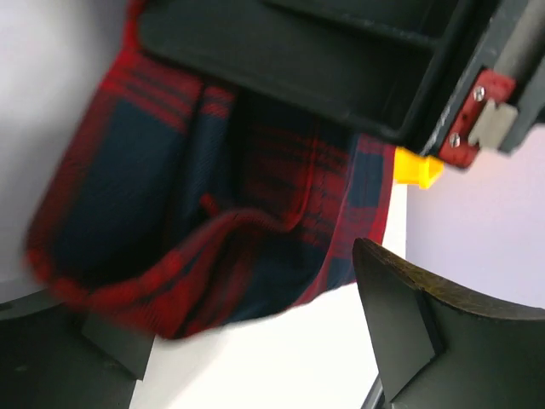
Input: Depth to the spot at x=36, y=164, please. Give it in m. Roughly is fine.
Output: 0.10 m
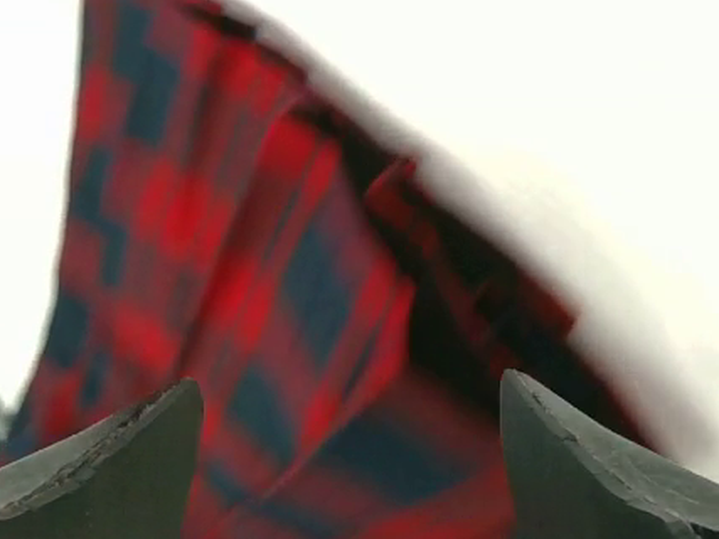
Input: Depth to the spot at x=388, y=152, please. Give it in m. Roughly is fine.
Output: 0.26 m
